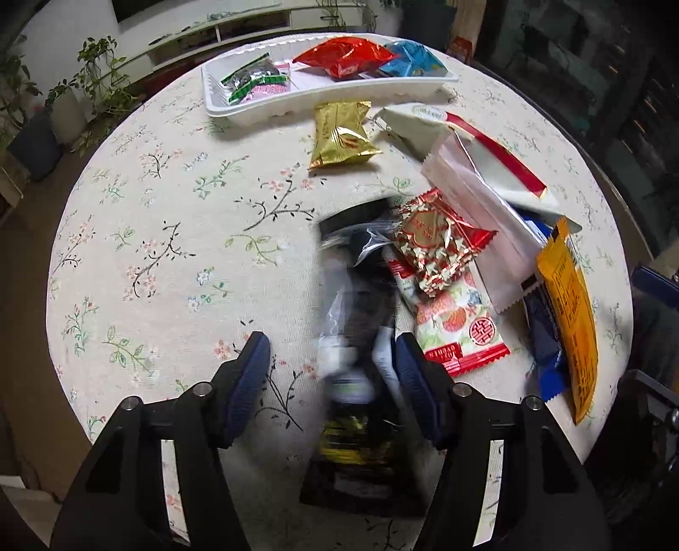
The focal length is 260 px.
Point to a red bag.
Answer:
[346, 55]

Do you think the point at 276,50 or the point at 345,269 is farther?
the point at 276,50

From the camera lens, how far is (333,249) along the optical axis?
0.164 metres

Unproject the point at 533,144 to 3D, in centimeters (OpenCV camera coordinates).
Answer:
(28.4, -18.2, 25.3)

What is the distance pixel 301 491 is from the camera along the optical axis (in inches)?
4.15

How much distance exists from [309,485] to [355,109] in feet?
0.936

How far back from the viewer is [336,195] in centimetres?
19.0

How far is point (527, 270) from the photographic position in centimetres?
13.0

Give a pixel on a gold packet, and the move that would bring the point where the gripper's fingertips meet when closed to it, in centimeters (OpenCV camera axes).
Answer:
(342, 136), offset (0.9, -14.4, 5.9)

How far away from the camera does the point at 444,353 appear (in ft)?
0.413

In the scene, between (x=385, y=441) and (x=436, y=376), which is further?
(x=385, y=441)

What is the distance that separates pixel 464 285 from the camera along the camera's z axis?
0.445 ft

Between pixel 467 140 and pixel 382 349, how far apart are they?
0.538 feet

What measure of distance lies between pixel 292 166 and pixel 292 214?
52 mm

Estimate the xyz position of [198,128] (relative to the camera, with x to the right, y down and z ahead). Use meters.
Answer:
(-0.149, -0.164, 0.236)

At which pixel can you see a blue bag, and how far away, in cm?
[414, 62], 25.0 cm

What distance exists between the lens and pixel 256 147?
21.7 centimetres

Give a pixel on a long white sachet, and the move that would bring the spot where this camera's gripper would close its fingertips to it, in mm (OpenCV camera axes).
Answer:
(475, 204), offset (97, -81, 22)

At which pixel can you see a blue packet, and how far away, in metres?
(541, 335), 0.127 metres

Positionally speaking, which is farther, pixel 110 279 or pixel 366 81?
pixel 366 81

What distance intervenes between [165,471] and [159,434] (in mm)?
91

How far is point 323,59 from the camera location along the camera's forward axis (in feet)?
0.815

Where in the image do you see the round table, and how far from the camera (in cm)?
[170, 212], 18.4 cm
